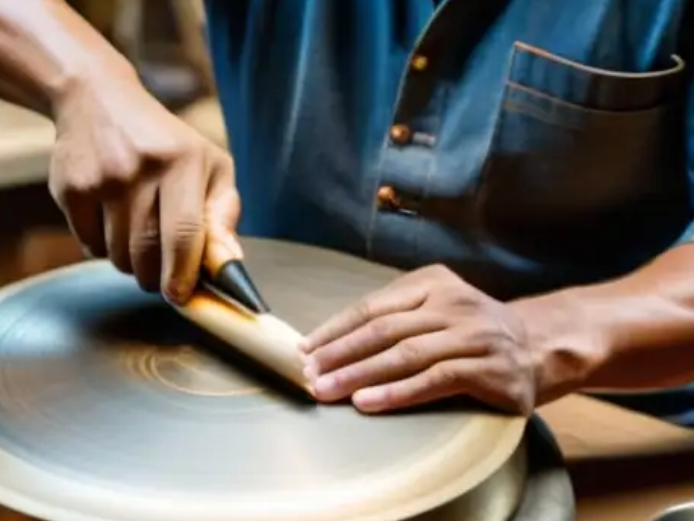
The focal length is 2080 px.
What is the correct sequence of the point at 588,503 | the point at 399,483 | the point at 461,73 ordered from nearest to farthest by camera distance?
1. the point at 399,483
2. the point at 588,503
3. the point at 461,73

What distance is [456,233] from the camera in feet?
6.90

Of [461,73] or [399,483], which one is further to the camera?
[461,73]

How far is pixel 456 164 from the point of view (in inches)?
81.6

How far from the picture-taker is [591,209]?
2095 mm

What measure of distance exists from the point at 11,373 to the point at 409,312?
0.32m

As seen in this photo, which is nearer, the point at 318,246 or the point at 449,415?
the point at 449,415

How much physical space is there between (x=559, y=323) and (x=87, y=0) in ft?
8.32

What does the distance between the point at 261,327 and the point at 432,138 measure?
51cm

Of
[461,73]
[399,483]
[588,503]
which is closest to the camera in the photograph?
[399,483]

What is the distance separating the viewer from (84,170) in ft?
5.77

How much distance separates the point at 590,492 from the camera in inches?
69.7

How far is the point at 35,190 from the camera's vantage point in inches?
167

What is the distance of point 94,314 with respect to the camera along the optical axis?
1.74m

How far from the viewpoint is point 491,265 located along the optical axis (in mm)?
2106

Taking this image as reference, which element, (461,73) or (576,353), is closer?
(576,353)

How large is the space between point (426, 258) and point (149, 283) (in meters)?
0.45

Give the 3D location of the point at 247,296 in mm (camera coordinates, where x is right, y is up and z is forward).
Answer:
(-80, -29, 1674)

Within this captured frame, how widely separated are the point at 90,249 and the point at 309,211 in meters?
0.43

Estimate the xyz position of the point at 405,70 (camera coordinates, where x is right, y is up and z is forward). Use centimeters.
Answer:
(6, 19, 209)

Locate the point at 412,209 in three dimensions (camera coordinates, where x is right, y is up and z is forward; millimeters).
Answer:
(67, 52, 2111)

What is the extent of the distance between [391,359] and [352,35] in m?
0.65

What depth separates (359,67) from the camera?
2.16 metres
